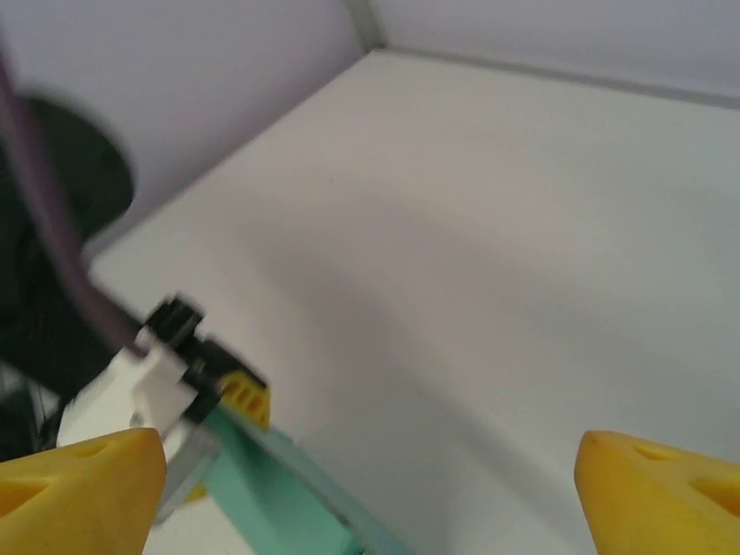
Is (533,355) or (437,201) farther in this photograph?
(437,201)

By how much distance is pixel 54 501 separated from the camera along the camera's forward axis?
0.063 m

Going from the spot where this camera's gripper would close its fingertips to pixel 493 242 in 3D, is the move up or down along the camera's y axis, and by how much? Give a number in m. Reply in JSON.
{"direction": "up", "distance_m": 0.068}

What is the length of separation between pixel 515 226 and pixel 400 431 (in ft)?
0.718

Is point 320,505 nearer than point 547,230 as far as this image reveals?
Yes

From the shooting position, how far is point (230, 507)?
22.6cm

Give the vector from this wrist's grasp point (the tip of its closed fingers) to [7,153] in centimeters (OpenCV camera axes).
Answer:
(-12.8, -7.9, 6.2)

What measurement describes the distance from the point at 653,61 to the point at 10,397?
765 mm

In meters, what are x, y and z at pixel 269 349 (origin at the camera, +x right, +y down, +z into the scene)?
(-0.101, 0.072, 0.448)

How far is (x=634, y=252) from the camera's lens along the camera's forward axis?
1.189ft

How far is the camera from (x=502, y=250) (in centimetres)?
41.5

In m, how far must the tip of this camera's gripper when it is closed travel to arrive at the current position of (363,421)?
0.279

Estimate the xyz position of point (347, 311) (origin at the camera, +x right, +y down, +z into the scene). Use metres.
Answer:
(-0.024, 0.034, 0.440)

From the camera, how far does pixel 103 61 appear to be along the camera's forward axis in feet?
2.040

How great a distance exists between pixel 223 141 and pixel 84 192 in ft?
2.086

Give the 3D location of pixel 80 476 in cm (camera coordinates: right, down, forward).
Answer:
(-4.5, 3.1, 6.9)

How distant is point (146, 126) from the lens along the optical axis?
0.687 meters

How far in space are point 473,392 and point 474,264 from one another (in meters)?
0.126

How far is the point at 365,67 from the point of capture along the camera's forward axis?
0.777m

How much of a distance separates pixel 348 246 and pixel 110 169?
0.325 metres

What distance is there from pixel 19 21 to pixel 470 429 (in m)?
0.706

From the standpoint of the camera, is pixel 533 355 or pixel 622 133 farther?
pixel 622 133

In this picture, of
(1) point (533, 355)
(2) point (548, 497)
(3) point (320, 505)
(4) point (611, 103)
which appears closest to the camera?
(3) point (320, 505)

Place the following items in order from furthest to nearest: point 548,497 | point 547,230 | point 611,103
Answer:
point 611,103 > point 547,230 > point 548,497

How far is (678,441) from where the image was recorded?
0.272m

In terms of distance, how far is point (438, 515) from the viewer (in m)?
0.297

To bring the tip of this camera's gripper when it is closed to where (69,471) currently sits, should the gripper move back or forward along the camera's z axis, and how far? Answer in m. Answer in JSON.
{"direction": "back", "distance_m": 0.023}
